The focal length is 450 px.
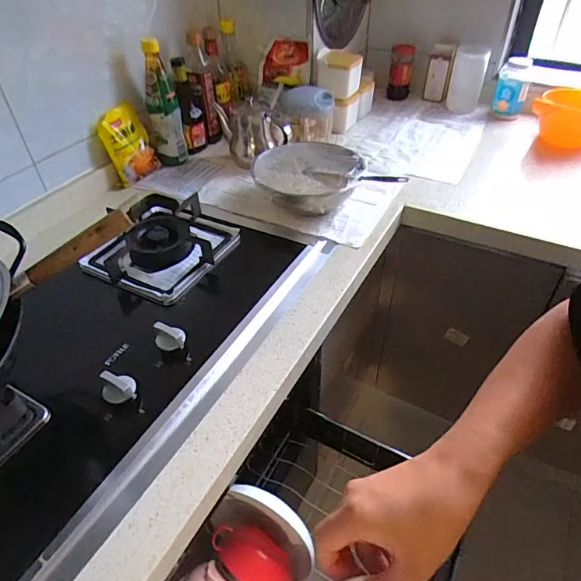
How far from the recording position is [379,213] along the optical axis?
0.872m

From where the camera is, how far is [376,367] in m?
1.361

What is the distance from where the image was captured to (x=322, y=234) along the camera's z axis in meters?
0.827

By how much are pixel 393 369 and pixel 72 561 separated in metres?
1.050

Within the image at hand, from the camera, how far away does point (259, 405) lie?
0.571 meters

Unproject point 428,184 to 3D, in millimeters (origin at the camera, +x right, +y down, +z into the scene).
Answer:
(293, -224, 955)

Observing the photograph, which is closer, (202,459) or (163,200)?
(202,459)

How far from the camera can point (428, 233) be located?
0.932m

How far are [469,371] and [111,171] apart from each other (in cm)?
109.1

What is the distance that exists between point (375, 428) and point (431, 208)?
79.1 centimetres

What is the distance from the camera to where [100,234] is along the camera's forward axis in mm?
481

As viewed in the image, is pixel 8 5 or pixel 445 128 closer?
pixel 8 5

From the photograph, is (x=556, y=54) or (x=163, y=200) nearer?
(x=163, y=200)

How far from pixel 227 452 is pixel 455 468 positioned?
0.296 metres

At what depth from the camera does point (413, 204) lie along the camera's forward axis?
895mm

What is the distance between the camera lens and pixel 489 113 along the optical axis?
118.8 cm

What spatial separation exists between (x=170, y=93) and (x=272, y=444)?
755 mm

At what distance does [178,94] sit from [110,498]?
0.809 meters

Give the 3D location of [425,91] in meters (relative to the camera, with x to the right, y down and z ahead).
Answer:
(0.374, -0.551, 1.247)

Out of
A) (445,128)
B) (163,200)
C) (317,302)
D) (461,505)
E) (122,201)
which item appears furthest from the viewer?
(445,128)

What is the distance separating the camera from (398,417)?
55.19 inches

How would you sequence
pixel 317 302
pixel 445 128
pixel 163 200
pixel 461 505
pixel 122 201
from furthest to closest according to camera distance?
pixel 445 128
pixel 122 201
pixel 163 200
pixel 317 302
pixel 461 505

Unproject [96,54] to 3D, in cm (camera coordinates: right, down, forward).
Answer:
(-37.4, -45.7, 87.0)
